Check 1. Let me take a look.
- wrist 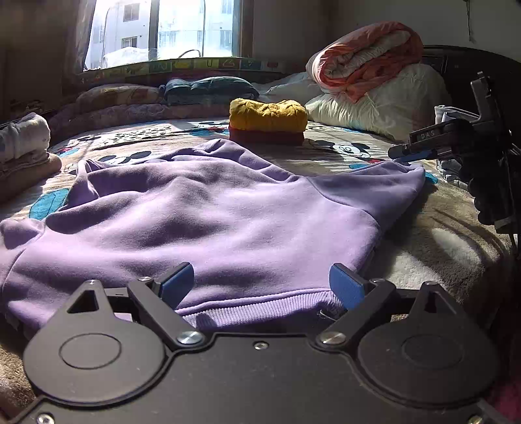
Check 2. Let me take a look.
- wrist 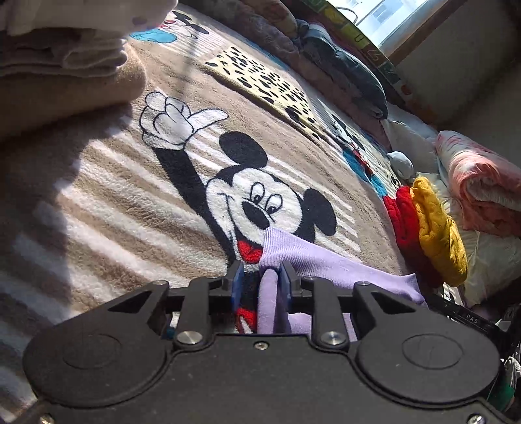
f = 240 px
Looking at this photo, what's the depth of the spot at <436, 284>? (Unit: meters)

Somewhere near 0.414 m.

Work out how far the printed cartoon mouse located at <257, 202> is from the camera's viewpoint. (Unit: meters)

It's roughly 0.220 m from the lens.

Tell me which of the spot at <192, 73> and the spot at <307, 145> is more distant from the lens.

It's the spot at <307, 145>.

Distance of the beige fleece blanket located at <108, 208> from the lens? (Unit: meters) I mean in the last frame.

Close to 0.127 m.

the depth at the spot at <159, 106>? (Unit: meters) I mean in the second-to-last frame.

1.206 m.

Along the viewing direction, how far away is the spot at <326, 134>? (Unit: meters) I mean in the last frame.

Roughly 0.510 m from the viewpoint.

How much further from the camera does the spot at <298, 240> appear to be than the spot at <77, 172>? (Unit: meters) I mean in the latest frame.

About 0.075 m.

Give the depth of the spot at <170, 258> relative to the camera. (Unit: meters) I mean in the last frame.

Depth: 0.137 m.

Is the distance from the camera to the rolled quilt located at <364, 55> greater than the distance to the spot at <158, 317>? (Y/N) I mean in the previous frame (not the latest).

Y

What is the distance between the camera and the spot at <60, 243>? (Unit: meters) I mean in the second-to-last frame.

About 0.171 m.

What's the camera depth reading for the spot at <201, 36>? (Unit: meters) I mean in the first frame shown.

Looks like 1.500 m.

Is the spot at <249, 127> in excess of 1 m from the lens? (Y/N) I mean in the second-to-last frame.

N

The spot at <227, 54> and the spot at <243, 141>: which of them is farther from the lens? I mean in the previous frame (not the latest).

The spot at <227, 54> is further away.

